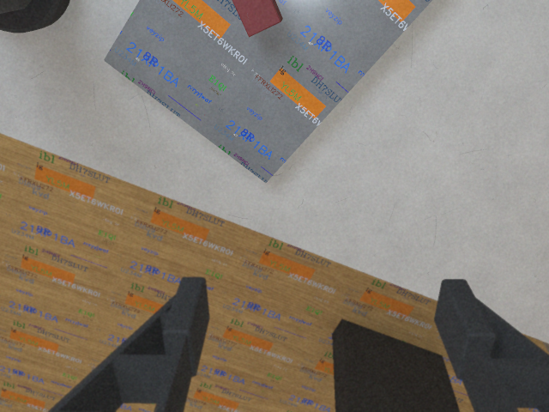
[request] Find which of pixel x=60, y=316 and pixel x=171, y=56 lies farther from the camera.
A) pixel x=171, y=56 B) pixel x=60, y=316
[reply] B
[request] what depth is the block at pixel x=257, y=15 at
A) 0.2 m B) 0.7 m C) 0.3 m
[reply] C
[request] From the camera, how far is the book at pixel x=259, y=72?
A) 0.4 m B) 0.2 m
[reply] A
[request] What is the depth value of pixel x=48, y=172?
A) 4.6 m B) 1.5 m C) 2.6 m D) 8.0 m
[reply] B
